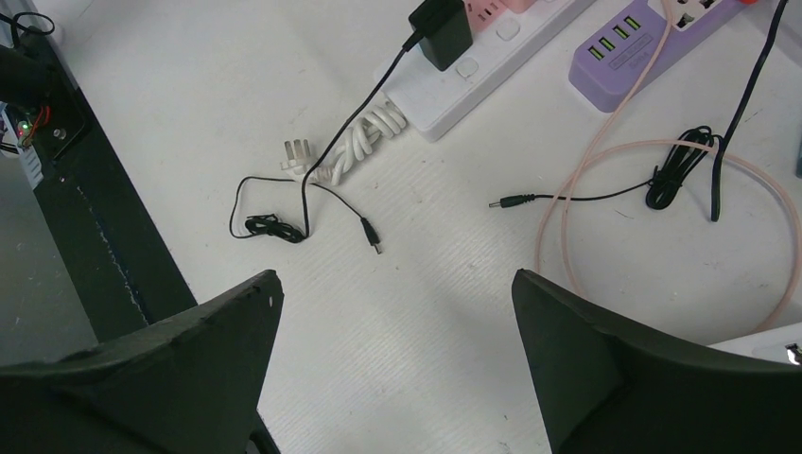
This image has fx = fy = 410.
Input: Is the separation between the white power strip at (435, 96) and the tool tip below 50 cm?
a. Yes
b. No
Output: a. Yes
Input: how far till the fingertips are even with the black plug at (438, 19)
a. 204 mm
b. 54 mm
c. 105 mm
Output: a. 204 mm
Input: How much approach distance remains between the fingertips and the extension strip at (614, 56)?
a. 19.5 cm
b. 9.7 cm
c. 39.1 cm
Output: a. 19.5 cm
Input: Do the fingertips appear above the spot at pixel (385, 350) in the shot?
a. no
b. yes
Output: b. yes
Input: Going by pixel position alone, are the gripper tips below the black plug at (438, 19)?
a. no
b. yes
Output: b. yes
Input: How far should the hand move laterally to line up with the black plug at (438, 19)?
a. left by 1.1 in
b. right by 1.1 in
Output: b. right by 1.1 in
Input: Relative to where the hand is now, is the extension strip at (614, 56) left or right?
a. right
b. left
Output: a. right
